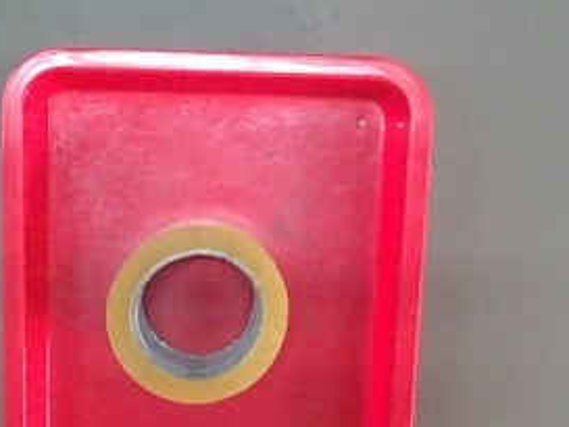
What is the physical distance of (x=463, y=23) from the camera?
53.7 cm

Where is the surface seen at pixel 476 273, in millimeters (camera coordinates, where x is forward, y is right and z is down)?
(553, 127, 41)

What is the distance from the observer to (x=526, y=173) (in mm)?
550

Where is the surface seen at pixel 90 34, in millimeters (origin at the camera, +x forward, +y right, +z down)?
(518, -126, -116)

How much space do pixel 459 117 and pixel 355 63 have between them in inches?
3.21

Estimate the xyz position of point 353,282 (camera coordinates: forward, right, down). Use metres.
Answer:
(0.547, 0.045, 0.046)

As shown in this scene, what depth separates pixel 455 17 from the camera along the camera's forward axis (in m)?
0.537

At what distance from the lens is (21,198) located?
49.6 cm

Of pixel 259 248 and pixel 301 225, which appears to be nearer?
pixel 259 248

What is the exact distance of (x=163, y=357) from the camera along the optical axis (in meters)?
0.513

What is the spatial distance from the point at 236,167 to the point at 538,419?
27.1 cm

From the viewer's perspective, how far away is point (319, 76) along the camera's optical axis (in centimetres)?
51.5

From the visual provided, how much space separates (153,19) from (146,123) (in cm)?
6.7

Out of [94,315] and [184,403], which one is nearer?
[184,403]

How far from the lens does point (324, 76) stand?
0.514m

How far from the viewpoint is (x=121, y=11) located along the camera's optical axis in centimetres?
51.8

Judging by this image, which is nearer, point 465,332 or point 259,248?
point 259,248

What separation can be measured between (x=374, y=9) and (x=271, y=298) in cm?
19.8

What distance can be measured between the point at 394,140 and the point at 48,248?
0.780ft

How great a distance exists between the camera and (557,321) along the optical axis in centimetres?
56.1

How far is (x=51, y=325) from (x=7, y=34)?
0.637 ft
